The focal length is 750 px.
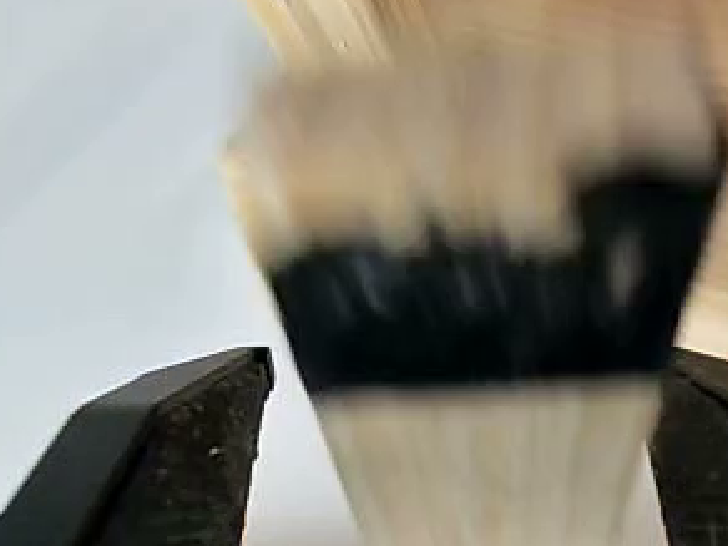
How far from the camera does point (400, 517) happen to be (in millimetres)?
77

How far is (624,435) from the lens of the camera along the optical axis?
0.07 metres

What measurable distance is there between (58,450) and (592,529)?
54 mm

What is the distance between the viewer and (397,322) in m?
0.06

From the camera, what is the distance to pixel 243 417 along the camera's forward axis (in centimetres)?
9.5

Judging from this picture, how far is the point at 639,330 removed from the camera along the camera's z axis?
0.06 metres

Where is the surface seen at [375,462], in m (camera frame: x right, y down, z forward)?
(0.001, 0.018, 0.071)

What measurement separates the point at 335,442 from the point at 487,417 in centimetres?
1.4

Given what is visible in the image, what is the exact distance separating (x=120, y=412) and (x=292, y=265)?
0.092 feet

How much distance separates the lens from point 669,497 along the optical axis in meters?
0.09

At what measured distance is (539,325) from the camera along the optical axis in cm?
6.0

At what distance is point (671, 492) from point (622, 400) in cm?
3.2

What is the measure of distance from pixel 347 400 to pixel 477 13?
19.0cm

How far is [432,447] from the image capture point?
0.07 m

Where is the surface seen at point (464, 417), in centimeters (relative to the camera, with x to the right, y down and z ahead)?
(0.9, 1.3, 6.6)

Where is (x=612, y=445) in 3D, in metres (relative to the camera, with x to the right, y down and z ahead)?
(0.023, 0.016, 0.067)

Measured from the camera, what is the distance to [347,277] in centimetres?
6.0
